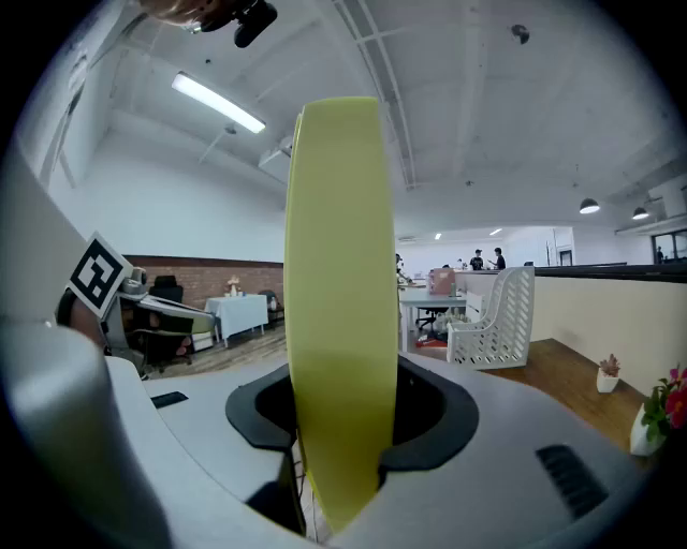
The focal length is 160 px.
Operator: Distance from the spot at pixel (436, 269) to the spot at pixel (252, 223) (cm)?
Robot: around 344.0 cm
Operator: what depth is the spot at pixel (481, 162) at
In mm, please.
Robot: around 2570 mm
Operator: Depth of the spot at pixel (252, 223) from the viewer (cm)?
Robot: around 298.1 cm
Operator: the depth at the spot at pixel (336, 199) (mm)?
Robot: around 70 mm
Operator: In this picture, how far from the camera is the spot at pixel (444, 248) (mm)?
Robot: around 5001 mm
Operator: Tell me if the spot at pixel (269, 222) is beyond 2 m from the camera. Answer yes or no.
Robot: yes
